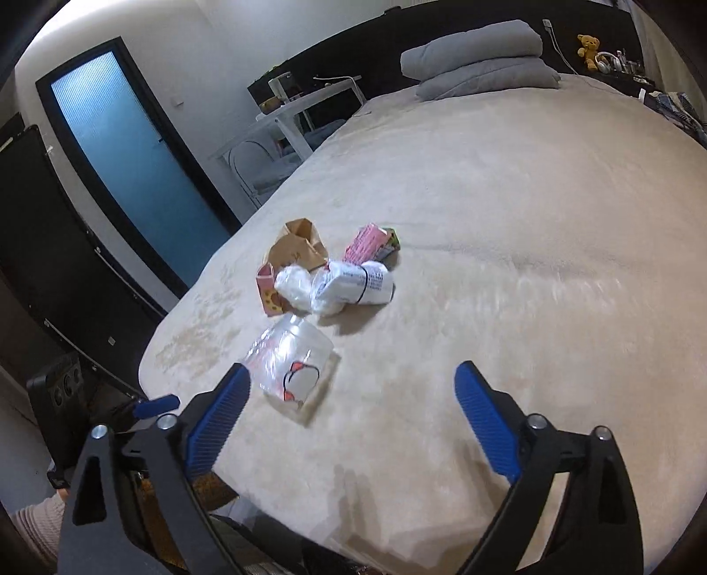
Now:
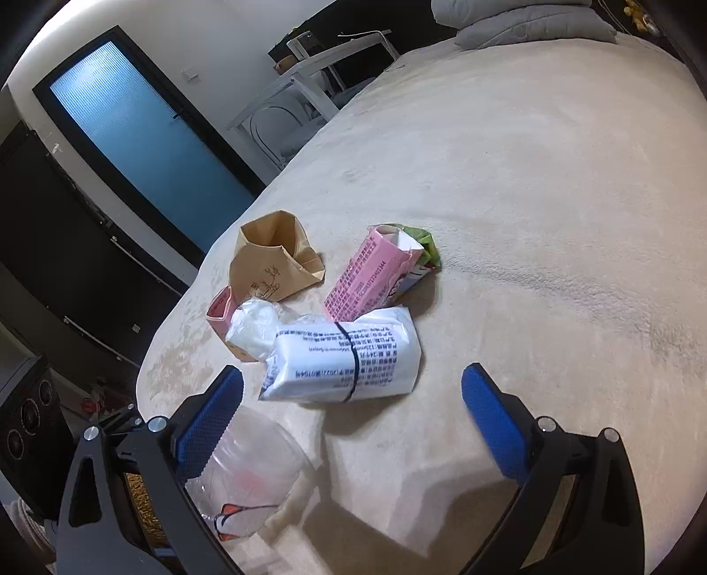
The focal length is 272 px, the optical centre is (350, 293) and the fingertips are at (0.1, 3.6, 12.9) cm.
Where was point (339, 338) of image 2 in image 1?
[357, 266]
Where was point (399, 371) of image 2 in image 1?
[384, 285]
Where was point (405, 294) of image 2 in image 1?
[381, 262]
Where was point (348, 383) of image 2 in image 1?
[363, 284]
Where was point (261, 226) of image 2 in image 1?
[294, 225]
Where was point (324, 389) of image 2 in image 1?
[353, 284]
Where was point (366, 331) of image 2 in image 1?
[368, 266]
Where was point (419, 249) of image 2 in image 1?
[389, 234]
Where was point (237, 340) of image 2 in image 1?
[284, 286]
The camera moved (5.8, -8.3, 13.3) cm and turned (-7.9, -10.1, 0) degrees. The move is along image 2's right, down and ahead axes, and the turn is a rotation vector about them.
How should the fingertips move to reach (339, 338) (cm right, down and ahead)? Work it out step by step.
Same point in image 1: (357, 266)
Lens distortion: small
With the camera's turn undone = (357, 266) rotated by (7.9, 10.1, 0) degrees = (407, 226)
Disparity in y = 226 - 338 = -112 px
Pixels from centre = 226 - 293 = -67 px
Depth = (focal length * move down - pixels from centre * move ahead) / disparity = (272 * (-8.3) - (-67) * 13.3) / (-112) = (-2257.6 - (-891.1)) / (-112) = -1366.5 / (-112) = 12.2 cm
Right of the camera = (x - centre x) * depth / focal length = (339 - 350) * 12.2 / 272 = -0.5 cm
Down from the camera = (y - centre y) * depth / focal length = (338 - 293) * 12.2 / 272 = 2.0 cm
Offset = (right, down, depth) - fingertips = (-0.5, 2.0, 12.2) - (0.1, 3.6, 12.9) = (-0.6, -1.6, -0.7) cm
Between the fingers? maybe
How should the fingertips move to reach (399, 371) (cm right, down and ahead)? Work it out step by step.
Same point in image 1: (384, 285)
Lens distortion: small
With the camera's turn undone = (384, 285) rotated by (7.9, 10.1, 0) degrees = (435, 246)
Disparity in y = 246 - 371 = -125 px
Pixels from centre = 246 - 293 = -47 px
Depth = (focal length * move down - pixels from centre * move ahead) / disparity = (272 * (-8.3) - (-47) * 13.3) / (-125) = (-2257.6 - (-625.1)) / (-125) = -1632.5 / (-125) = 13.1 cm
Right of the camera: about 2.5 cm
Down from the camera: about 3.9 cm
Offset = (right, down, depth) - fingertips = (2.5, 3.9, 13.1) - (0.1, 3.6, 12.9) = (2.4, 0.3, 0.2) cm
Between the fingers? maybe
